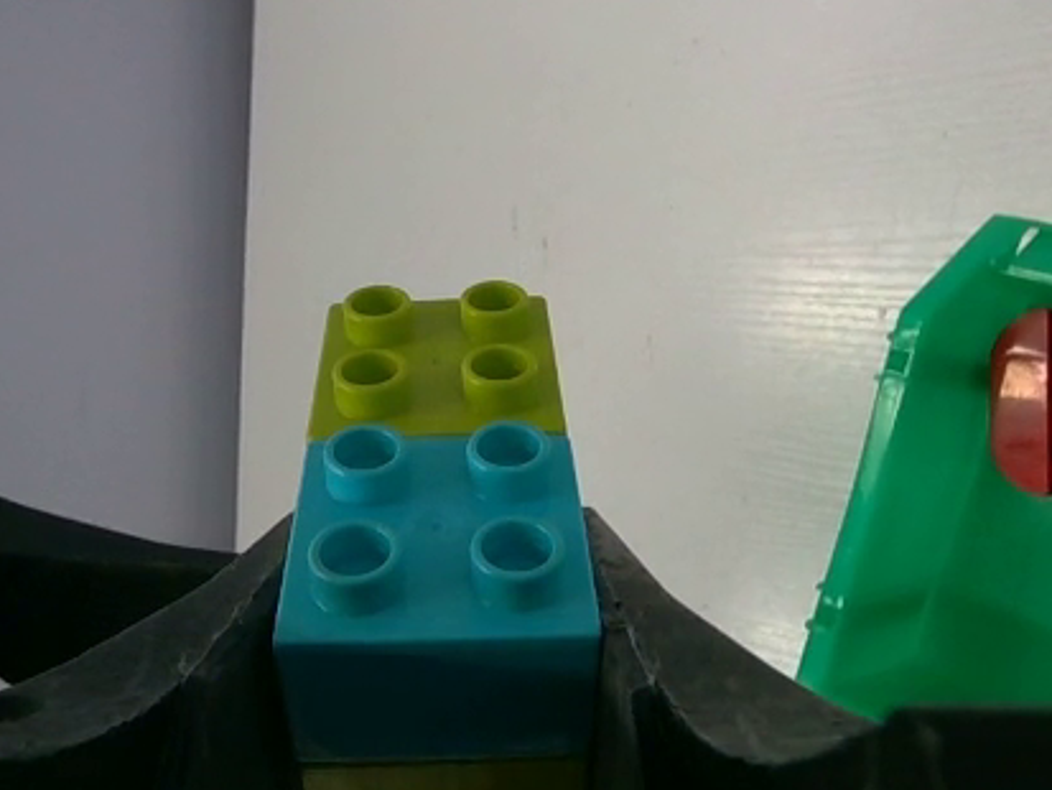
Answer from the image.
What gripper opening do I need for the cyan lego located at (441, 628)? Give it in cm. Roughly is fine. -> 3 cm.
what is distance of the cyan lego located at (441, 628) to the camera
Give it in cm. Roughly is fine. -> 10 cm.
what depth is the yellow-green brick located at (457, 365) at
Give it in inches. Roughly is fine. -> 5 in.
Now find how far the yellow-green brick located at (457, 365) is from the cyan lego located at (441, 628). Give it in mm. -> 46 mm.
